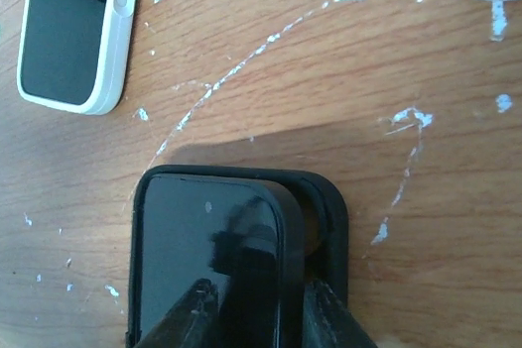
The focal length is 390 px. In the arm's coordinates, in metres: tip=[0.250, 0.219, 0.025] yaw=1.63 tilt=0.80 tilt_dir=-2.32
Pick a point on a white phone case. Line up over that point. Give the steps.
White phone case: at (110, 52)
Where the gripper would land: (262, 295)
Error right in the picture ≈ -0.075 m
Error up in the picture ≈ 0.080 m
Picture right, in the arm's axes = (cos(yaw), sin(yaw)) = (cos(1.63), sin(1.63)) = (-0.059, 0.998)
Picture up, in the arm's axes = (-sin(yaw), cos(yaw)) = (-0.998, -0.059)
Move = error right · picture right + error up · picture up = -0.075 · (-0.059, 0.998) + 0.080 · (-0.998, -0.059) = (-0.075, -0.080) m
New position = tip + move = (0.250, 0.219) + (-0.075, -0.080) = (0.175, 0.139) m
Length of the move = √((-0.075)² + (-0.080)²) = 0.110 m
Lined up before the move (within 0.02 m)? 0.110 ≥ 0.02, so no
